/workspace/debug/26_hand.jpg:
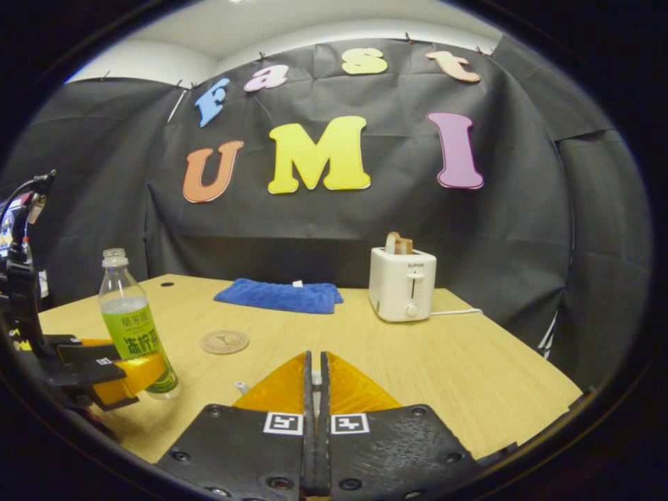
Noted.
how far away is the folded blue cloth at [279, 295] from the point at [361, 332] 27.4 cm
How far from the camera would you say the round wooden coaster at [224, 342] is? 32.0 cm from the camera.
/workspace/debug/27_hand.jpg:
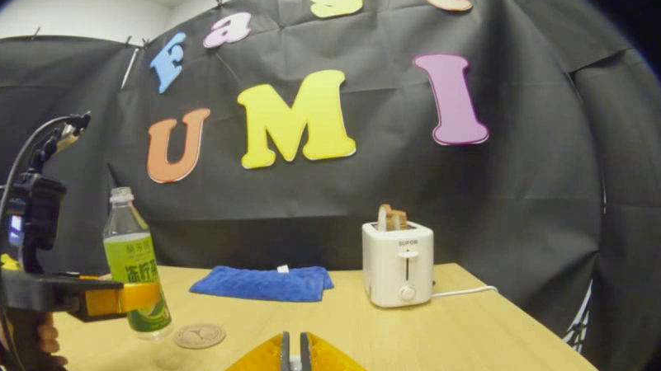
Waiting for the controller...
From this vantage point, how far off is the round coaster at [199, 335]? Looks like 31.2 cm.
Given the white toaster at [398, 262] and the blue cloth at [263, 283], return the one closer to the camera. The white toaster, I think.
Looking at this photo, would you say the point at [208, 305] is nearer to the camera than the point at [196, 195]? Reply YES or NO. YES
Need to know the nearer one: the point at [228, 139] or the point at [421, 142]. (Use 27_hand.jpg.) Pretty sure it's the point at [421, 142].
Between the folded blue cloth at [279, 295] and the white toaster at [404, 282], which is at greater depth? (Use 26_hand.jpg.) The folded blue cloth is more distant.
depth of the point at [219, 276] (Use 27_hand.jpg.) 61.8 cm from the camera.
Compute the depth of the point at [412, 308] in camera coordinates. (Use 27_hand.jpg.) It's roughly 42.4 cm from the lens.
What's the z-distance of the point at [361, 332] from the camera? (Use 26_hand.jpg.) It's about 40.3 cm away.
